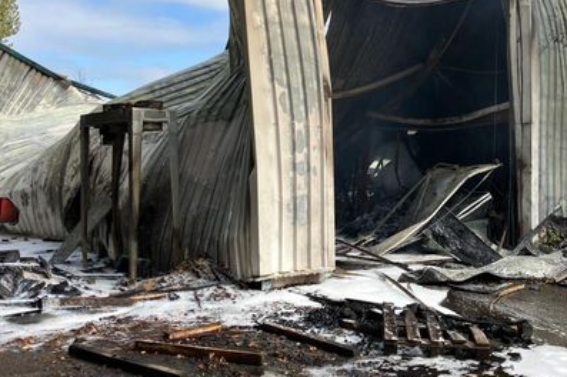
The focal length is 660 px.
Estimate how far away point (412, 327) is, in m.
6.189
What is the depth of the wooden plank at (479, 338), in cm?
590.2
